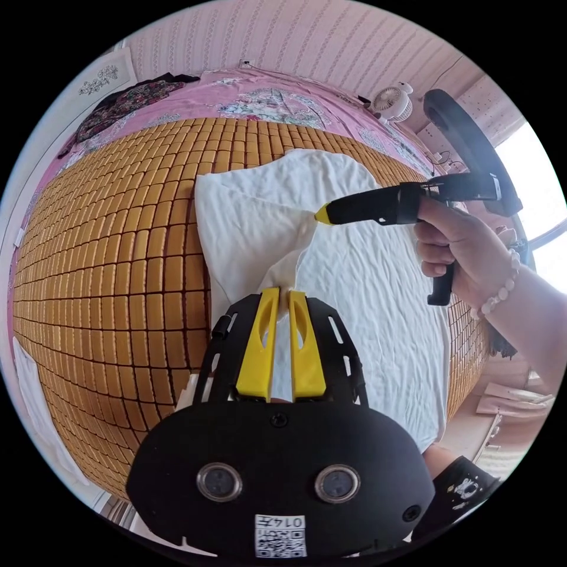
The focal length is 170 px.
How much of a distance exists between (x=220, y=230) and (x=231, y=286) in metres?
0.073

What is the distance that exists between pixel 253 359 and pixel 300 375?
0.073 feet

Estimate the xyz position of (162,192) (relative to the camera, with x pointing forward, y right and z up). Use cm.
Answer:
(17.8, -17.8, 14.1)

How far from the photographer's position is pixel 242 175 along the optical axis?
8.33 inches

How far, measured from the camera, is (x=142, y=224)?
163mm

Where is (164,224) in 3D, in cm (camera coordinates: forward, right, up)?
(17.1, -15.5, 8.3)

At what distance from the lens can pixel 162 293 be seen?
158mm

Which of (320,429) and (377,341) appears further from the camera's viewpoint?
(377,341)

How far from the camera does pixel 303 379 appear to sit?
6.4 cm

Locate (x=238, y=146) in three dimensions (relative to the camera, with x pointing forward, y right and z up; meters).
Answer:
(0.237, -0.087, 0.270)

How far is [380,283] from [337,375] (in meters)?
0.223

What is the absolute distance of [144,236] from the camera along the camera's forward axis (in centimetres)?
16.2

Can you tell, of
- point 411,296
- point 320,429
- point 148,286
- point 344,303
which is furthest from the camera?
point 411,296

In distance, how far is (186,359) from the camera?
151mm

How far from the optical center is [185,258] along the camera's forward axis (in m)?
0.172

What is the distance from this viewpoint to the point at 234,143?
9.32 inches

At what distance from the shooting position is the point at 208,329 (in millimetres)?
165

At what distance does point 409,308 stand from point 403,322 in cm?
3.3

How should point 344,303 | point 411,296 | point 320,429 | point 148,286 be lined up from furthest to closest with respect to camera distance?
point 411,296 > point 344,303 > point 148,286 > point 320,429

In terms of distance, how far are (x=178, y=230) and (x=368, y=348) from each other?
29.6 cm

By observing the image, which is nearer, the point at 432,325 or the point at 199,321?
the point at 199,321

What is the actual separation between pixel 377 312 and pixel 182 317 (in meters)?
0.258

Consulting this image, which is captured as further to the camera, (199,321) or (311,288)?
(311,288)
